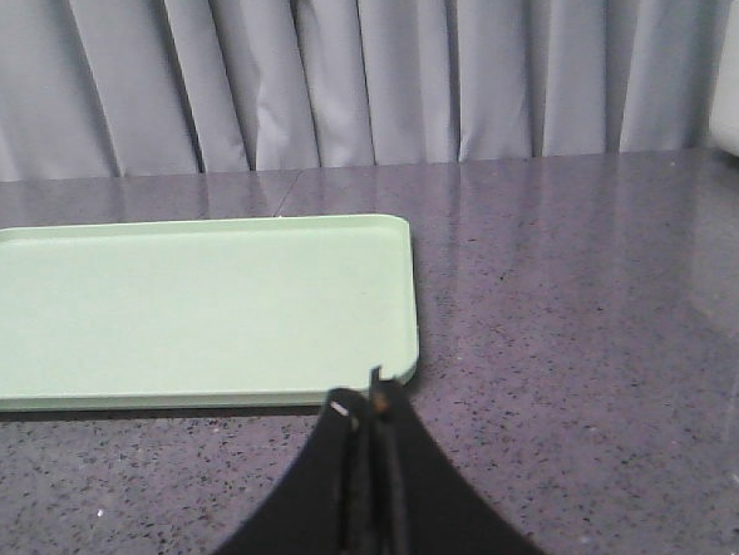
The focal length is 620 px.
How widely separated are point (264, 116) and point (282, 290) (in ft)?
1.303

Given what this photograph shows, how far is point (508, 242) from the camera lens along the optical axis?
478 mm

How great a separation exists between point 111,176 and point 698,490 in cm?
72.6

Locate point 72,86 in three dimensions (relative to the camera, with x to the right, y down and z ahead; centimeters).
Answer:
(-35.8, -23.0, 73.7)

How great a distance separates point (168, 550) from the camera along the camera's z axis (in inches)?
8.70

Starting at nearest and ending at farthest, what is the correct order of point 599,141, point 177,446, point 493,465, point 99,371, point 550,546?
1. point 550,546
2. point 493,465
3. point 177,446
4. point 99,371
5. point 599,141

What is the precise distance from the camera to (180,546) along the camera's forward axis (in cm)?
22.2

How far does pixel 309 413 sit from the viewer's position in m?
0.289

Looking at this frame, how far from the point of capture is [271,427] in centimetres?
28.1

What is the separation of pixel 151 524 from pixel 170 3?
62.9 cm

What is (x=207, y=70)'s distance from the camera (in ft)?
2.375

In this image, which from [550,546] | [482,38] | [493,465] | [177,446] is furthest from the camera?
[482,38]

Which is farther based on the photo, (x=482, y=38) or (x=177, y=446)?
(x=482, y=38)

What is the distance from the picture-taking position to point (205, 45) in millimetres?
715

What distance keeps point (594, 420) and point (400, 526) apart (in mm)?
229

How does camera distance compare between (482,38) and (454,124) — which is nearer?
(482,38)

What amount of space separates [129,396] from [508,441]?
17.4 cm

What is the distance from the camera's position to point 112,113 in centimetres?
74.2

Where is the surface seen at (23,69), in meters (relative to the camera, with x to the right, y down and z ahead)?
(-0.413, -0.247, 0.728)

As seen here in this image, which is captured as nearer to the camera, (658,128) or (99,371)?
(99,371)

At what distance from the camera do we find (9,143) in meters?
0.763

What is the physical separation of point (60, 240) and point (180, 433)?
0.324 m

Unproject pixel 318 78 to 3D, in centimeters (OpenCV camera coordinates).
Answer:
(-6.2, -23.8, 73.5)
